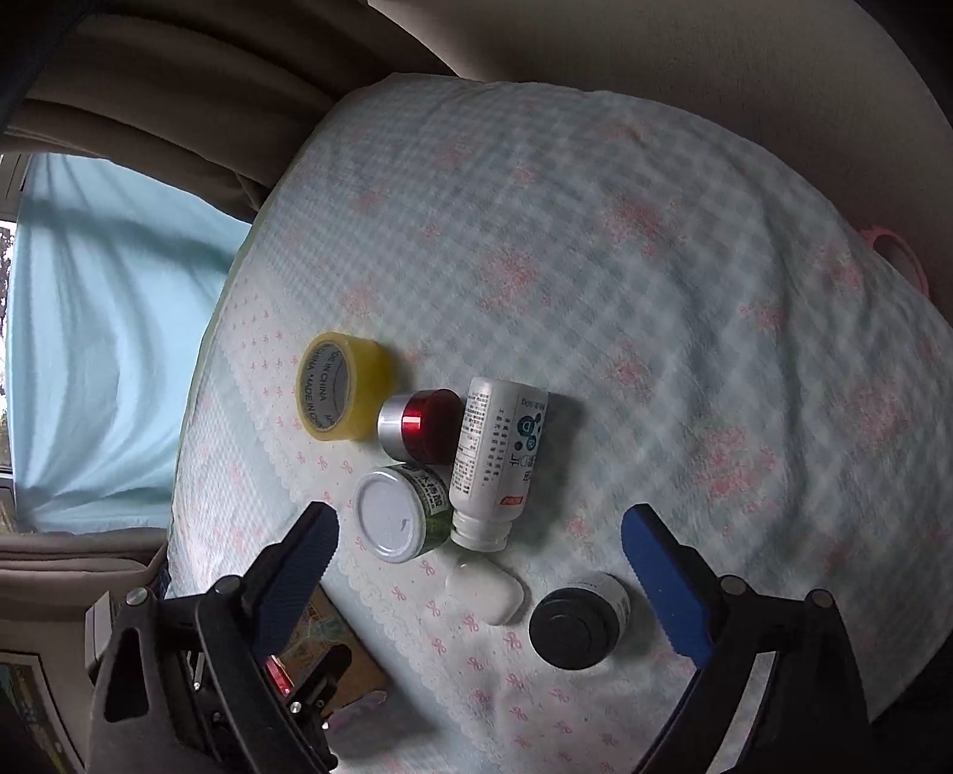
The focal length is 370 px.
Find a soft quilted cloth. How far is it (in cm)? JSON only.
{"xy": [739, 369], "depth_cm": 16.4}
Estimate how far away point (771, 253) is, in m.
0.15
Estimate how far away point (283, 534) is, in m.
0.38
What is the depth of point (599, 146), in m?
0.21
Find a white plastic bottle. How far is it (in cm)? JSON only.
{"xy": [504, 415], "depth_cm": 20.3}
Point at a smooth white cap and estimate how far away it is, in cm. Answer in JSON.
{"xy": [477, 584], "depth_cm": 23.6}
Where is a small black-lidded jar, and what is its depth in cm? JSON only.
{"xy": [577, 624], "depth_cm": 16.3}
